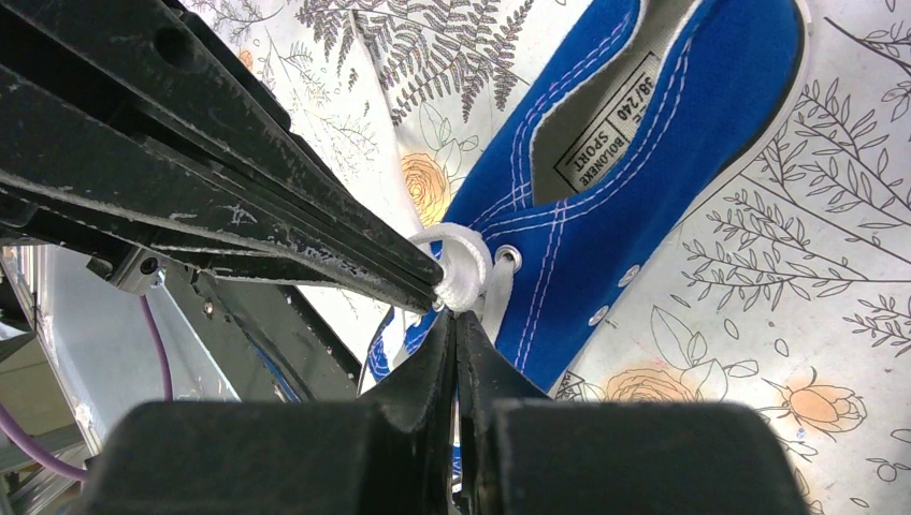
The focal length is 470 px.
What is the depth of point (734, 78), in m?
0.103
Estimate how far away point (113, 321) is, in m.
0.548
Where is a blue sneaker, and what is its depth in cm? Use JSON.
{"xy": [580, 168], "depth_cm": 16.9}
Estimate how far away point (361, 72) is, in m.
0.248
